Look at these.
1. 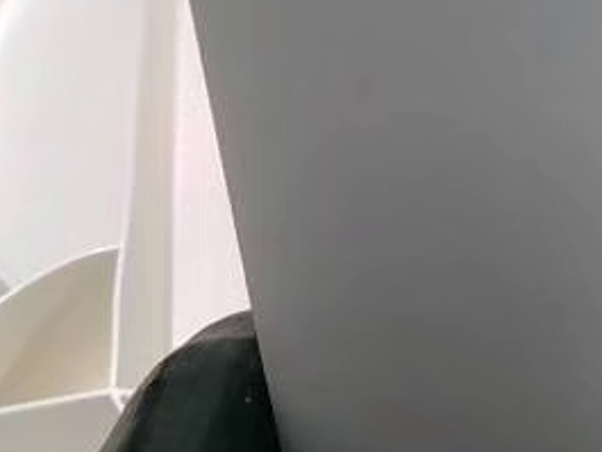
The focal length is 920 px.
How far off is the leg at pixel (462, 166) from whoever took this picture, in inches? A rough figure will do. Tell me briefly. It's about 2 inches away.
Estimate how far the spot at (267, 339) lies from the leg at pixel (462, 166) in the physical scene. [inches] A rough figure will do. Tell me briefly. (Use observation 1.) Roughly 1 inch in a straight line.
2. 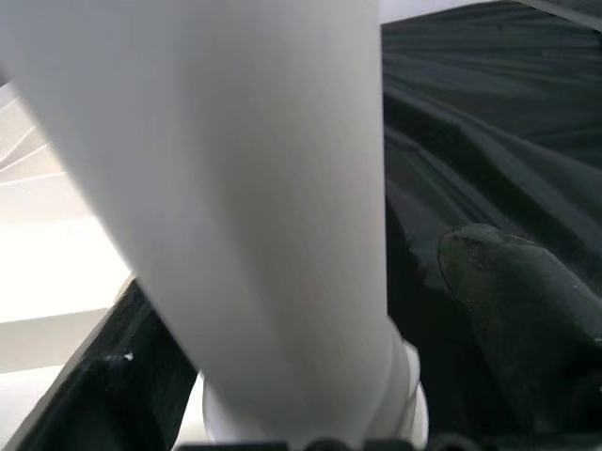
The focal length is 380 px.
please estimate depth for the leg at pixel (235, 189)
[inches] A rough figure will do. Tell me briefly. Its depth is about 2 inches.
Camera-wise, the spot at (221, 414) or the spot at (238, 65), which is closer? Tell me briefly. the spot at (238, 65)
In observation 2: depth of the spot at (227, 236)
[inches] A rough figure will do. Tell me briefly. 2 inches from the camera.
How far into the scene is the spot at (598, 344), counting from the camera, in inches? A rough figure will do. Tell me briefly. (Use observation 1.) About 2 inches from the camera.
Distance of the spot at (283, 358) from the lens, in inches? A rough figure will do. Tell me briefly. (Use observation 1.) About 3 inches.
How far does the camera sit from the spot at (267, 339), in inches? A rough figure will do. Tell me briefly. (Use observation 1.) It's about 3 inches away.
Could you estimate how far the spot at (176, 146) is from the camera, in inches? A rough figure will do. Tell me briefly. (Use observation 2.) Roughly 2 inches from the viewpoint.
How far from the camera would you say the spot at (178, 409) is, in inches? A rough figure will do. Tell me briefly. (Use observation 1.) It's about 3 inches away.
